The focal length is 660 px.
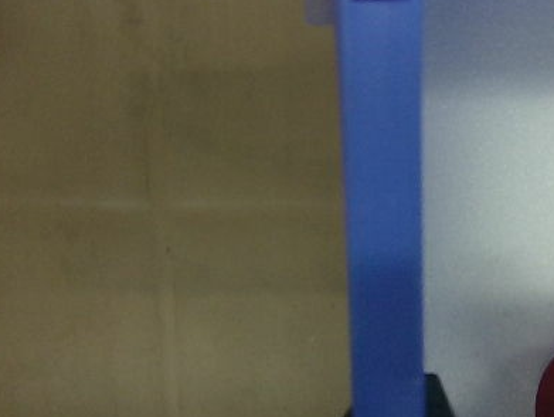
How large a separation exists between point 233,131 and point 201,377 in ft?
0.42

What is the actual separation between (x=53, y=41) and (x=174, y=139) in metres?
0.07

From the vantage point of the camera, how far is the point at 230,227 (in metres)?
0.32

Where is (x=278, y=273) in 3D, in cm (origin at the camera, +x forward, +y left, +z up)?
(31.9, -0.1, -3.1)

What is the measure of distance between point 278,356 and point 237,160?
102 mm

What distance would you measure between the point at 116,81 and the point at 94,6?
0.03 m

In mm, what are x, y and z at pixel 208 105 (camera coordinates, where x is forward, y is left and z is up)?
(298, 30, 46)

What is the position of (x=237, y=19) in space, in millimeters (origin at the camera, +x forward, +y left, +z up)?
(285, 17, 82)

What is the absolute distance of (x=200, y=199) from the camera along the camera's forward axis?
311 millimetres

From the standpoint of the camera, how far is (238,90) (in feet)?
0.97

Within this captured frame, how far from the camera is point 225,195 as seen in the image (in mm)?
310

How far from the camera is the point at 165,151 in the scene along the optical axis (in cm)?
30.6

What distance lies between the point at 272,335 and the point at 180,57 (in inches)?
5.53

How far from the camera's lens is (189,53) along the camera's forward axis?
292 millimetres

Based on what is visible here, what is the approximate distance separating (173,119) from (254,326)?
10.8 centimetres

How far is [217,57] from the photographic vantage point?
0.955 ft

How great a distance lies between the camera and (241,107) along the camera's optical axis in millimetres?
297

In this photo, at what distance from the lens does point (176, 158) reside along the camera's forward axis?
307 millimetres
